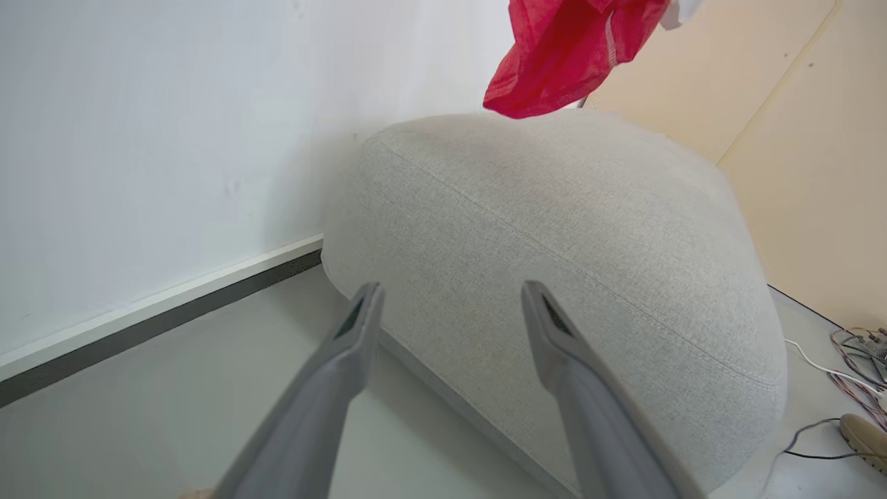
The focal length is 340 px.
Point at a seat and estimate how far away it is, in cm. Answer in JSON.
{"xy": [554, 207], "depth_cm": 35.5}
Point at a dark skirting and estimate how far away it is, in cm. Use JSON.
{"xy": [139, 326], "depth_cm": 43.1}
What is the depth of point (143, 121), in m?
0.322
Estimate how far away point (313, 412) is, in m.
0.066
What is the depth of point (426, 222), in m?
0.366
